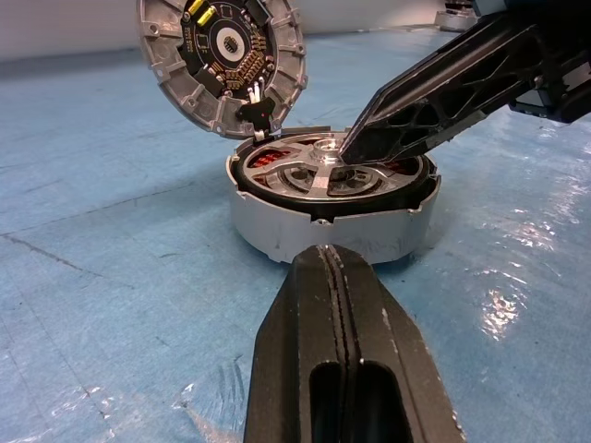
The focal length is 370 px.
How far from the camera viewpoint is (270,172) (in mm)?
154

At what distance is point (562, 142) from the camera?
0.285m

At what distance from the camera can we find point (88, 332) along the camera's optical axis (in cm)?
12.3

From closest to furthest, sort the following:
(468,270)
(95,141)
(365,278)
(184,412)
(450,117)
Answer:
(365,278)
(184,412)
(450,117)
(468,270)
(95,141)

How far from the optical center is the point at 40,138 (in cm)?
26.5

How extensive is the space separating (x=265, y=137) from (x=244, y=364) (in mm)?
114

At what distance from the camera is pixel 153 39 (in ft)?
0.496

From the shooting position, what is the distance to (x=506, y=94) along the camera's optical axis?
0.119 m

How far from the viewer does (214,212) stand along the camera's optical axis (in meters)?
0.188

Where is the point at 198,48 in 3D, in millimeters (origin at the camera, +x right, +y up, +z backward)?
(-44, 81, -166)

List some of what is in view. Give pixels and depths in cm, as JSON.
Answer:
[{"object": "motor housing", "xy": [332, 222], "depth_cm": 13.0}, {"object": "spoked rotor", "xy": [323, 180], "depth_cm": 14.6}]

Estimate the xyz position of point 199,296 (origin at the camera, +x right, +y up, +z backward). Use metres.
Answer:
(-0.036, -0.028, -0.138)

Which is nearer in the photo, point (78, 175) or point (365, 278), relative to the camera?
point (365, 278)

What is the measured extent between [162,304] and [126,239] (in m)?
0.049

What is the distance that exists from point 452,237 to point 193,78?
141 mm

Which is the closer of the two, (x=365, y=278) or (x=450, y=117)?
(x=365, y=278)

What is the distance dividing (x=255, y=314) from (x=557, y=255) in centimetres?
14.0

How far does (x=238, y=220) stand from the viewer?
0.153 metres
